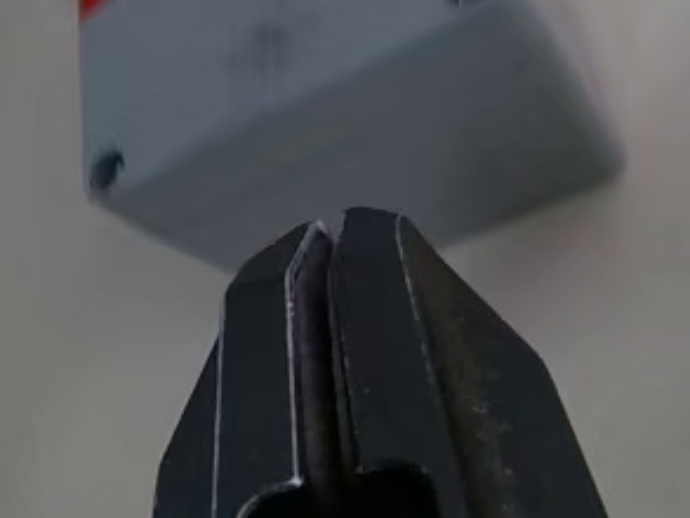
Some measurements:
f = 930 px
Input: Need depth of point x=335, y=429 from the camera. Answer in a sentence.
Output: The z-distance from the camera to point x=335, y=429 is 70 millimeters.
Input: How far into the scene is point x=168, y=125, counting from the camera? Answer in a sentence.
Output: The z-distance from the camera to point x=168, y=125 is 134 millimeters.
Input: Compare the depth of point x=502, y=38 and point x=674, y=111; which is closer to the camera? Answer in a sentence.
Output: In the comparison between point x=502, y=38 and point x=674, y=111, the closer to the camera is point x=502, y=38.
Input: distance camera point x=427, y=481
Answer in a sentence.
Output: The range from the camera to point x=427, y=481 is 62 millimeters.
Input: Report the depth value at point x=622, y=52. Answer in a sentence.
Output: Point x=622, y=52 sits 164 millimeters from the camera.
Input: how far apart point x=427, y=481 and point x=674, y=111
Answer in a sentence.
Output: The Euclidean distance from point x=427, y=481 to point x=674, y=111 measures 114 millimeters.
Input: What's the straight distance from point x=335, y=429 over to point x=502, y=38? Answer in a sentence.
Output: The actual distance between point x=335, y=429 and point x=502, y=38 is close to 68 millimeters.
